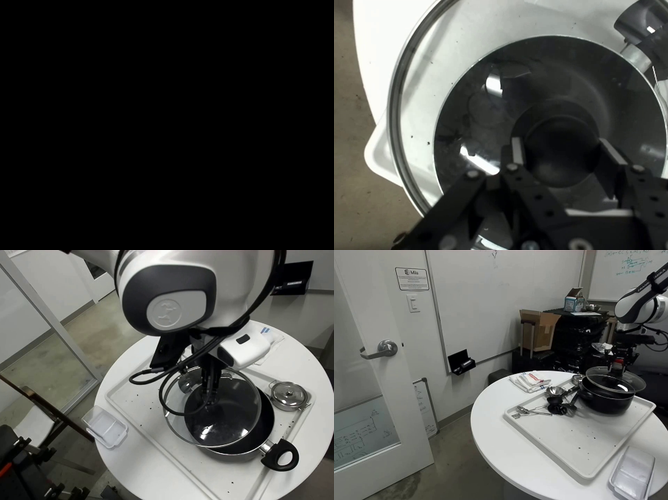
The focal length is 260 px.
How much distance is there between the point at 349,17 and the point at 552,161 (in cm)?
119.8

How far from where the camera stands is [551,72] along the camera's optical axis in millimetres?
193

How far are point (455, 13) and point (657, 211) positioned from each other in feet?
1.086

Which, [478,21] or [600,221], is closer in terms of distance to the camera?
[600,221]

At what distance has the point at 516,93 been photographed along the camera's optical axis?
7.81 inches

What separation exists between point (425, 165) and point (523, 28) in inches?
9.74

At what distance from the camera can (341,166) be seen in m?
1.178

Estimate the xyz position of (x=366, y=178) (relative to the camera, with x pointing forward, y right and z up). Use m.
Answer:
(1.190, -0.611, -0.244)

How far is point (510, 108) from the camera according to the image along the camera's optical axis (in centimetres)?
20.1

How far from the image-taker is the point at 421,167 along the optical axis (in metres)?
0.396

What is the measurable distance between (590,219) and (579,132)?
0.207 feet

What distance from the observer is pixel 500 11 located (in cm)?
33.9

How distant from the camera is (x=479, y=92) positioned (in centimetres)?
20.5

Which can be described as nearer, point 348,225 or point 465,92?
point 465,92

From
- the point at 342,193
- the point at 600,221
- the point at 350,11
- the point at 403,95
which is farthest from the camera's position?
the point at 342,193

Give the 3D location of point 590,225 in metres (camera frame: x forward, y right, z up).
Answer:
(0.090, 0.032, -0.036)

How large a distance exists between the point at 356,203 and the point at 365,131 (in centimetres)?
35.7

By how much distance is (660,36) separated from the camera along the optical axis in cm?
23.0

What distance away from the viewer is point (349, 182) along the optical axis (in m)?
1.194

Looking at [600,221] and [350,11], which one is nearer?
[600,221]

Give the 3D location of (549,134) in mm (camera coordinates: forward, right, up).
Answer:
(148, 28, -6)

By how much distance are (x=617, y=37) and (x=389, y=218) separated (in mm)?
1259

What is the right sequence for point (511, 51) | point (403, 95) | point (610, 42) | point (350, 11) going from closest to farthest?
point (511, 51), point (610, 42), point (403, 95), point (350, 11)
